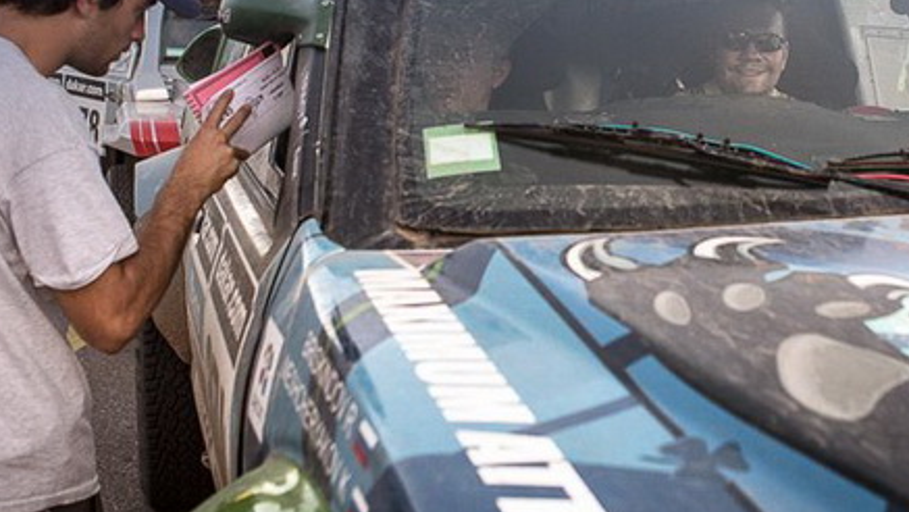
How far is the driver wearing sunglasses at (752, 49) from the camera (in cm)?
234.6
